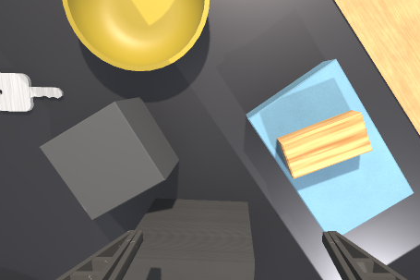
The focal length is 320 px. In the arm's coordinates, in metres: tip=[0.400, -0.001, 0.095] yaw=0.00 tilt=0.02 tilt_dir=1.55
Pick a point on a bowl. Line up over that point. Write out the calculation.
Bowl: at (137, 21)
Where the gripper would land: (232, 157)
Gap right in the picture ~ -0.064 m
Gap up in the picture ~ 0.094 m
Picture right, in the arm's axes = (cos(yaw), sin(yaw)) = (cos(0.00), sin(0.00)) = (1.000, 0.000)
Picture up, in the arm's axes = (-sin(yaw), cos(yaw)) = (0.000, 1.000)
Move = gap right * picture right + gap up * picture up = -0.064 * (1.000, 0.000) + 0.094 * (0.000, 1.000) = (-0.064, 0.094) m
Goal = tip + move = (0.400, -0.001) + (-0.064, 0.094) = (0.336, 0.093) m
Length of the move = sqrt((-0.064)**2 + 0.094**2) = 0.114 m
Lined up to begin with (within 0.02 m)? 0.114 >= 0.02, so no
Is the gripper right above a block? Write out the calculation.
Block: at (190, 273)
Where the gripper would land: (232, 157)
Gap right in the picture ~ -0.022 m
Gap up in the picture ~ -0.041 m
Picture right, in the arm's axes = (cos(yaw), sin(yaw)) = (cos(0.00), sin(0.00)) = (1.000, 0.000)
Picture up, in the arm's axes = (-sin(yaw), cos(yaw)) = (0.000, 1.000)
Move = gap right * picture right + gap up * picture up = -0.022 * (1.000, 0.000) + (-0.041) * (0.000, 1.000) = (-0.022, -0.041) m
Goal = tip + move = (0.400, -0.001) + (-0.022, -0.041) = (0.378, -0.042) m
Length of the move = sqrt((-0.022)**2 + (-0.041)**2) = 0.047 m
Lined up (within 0.02 m)? 0.047 >= 0.02, so no
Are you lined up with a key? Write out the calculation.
Key: at (19, 91)
Where the gripper would land: (232, 157)
Gap right in the picture ~ -0.152 m
Gap up in the picture ~ 0.048 m
Picture right, in the arm's axes = (cos(yaw), sin(yaw)) = (cos(0.00), sin(0.00)) = (1.000, 0.000)
Picture up, in the arm's axes = (-sin(yaw), cos(yaw)) = (0.000, 1.000)
Move = gap right * picture right + gap up * picture up = -0.152 * (1.000, 0.000) + 0.048 * (0.000, 1.000) = (-0.152, 0.048) m
Goal = tip + move = (0.400, -0.001) + (-0.152, 0.048) = (0.248, 0.047) m
Length of the move = sqrt((-0.152)**2 + 0.048**2) = 0.159 m
Lined up (within 0.02 m)? 0.159 >= 0.02, so no
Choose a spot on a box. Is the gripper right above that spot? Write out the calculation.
Box: at (344, 182)
Where the gripper would land: (232, 157)
Gap right in the picture ~ 0.074 m
Gap up in the picture ~ -0.009 m
Picture right, in the arm's axes = (cos(yaw), sin(yaw)) = (cos(0.00), sin(0.00)) = (1.000, 0.000)
Picture up, in the arm's axes = (-sin(yaw), cos(yaw)) = (0.000, 1.000)
Move = gap right * picture right + gap up * picture up = 0.074 * (1.000, 0.000) + (-0.009) * (0.000, 1.000) = (0.074, -0.009) m
Goal = tip + move = (0.400, -0.001) + (0.074, -0.009) = (0.474, -0.010) m
Length of the move = sqrt(0.074**2 + (-0.009)**2) = 0.075 m
Lined up (within 0.02 m)? 0.075 >= 0.02, so no
